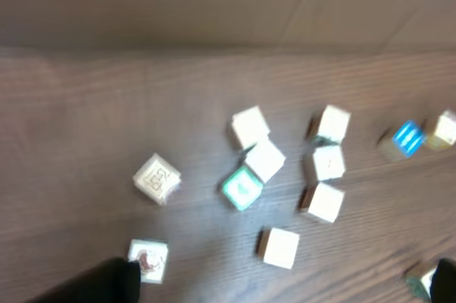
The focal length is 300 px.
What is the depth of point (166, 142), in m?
0.311
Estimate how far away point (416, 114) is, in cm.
40.4
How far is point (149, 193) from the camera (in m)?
0.270
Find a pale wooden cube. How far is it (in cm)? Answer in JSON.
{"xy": [279, 241], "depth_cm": 29.2}
